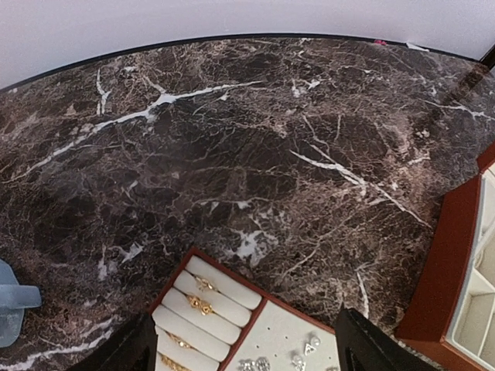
Expressed in the hand's own frame, the displacement to the cream-lined tray at (240, 328) is 0cm left, 6cm down and 4cm forward.
The along-axis distance from the fingertips to the light blue cup works out to 3cm.
To reach the light blue cup, the hand has to go left.
